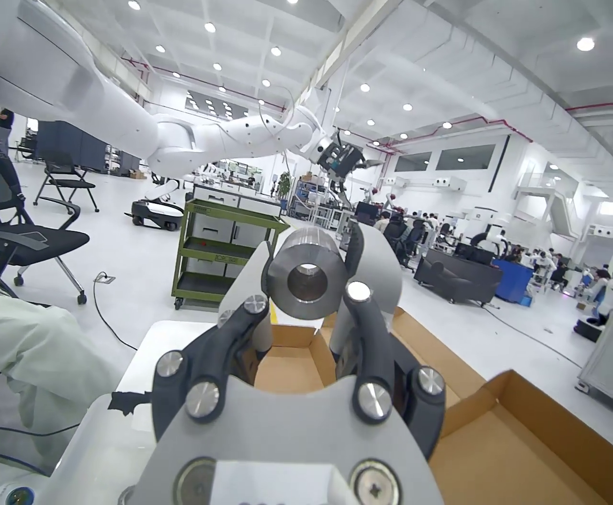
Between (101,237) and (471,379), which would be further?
(101,237)

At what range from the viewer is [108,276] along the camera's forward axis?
1.702 m

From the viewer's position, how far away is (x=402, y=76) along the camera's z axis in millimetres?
3845

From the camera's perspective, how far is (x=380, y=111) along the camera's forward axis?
5307 millimetres

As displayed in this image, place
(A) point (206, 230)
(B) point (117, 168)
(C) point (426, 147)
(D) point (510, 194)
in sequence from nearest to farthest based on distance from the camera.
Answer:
(A) point (206, 230), (D) point (510, 194), (B) point (117, 168), (C) point (426, 147)

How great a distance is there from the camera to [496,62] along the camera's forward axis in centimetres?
266.4

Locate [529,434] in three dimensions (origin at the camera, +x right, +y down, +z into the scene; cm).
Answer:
(30.3, 24.9, 26.0)

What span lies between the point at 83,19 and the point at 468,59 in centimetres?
723.8

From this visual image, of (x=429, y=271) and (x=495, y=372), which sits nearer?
(x=495, y=372)

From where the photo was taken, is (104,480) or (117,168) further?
(117,168)

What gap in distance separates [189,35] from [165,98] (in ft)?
6.989

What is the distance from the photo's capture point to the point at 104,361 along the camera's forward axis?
604mm

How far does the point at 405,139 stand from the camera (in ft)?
20.315

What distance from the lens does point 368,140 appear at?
640.5 cm

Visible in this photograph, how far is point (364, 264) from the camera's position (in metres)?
0.100

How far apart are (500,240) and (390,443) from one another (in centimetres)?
392.6

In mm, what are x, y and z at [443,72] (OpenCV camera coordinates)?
(2164, -2566, 3229)

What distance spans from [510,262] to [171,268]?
468.6 cm

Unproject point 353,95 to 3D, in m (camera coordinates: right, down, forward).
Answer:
(1.213, -3.324, 5.028)

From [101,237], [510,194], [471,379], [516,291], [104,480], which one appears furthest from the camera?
[510,194]

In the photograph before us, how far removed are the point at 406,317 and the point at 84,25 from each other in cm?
796.7

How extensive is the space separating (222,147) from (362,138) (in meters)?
6.795

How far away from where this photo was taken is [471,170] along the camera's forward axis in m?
5.431
